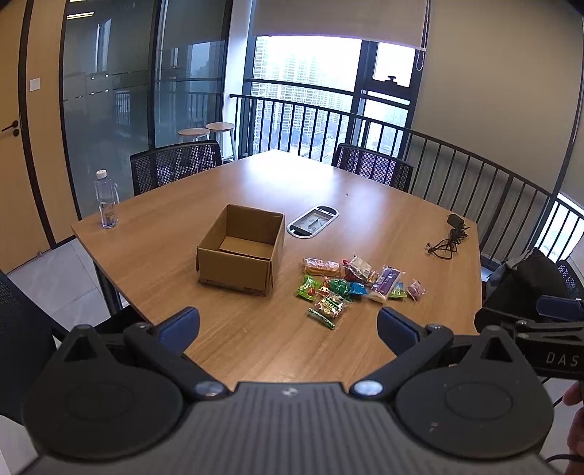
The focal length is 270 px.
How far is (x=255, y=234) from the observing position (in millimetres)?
724

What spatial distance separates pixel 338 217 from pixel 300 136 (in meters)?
1.649

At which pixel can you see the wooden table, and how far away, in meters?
(254,343), 0.476 meters

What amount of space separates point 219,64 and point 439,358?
3017mm

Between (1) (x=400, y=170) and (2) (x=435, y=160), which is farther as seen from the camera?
(2) (x=435, y=160)

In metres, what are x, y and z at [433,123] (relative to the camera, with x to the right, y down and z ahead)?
(1.101, -0.919, 1.702)

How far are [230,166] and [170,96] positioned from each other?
1510 millimetres

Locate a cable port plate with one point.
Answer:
[311,220]

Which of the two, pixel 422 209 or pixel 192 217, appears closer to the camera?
pixel 192 217

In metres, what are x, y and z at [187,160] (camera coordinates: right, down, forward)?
(-0.479, -0.400, 1.190)

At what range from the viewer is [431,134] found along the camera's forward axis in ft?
5.717

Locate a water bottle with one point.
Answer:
(106, 204)

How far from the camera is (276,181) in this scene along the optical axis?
44.29 inches

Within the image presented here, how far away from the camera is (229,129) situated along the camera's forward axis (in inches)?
91.21

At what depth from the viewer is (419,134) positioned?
1.718 metres

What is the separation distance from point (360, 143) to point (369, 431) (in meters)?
2.289

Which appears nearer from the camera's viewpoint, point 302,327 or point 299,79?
point 302,327

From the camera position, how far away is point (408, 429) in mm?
43

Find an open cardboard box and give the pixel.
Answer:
(240, 252)

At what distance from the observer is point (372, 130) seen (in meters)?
1.951

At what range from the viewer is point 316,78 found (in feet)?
7.167
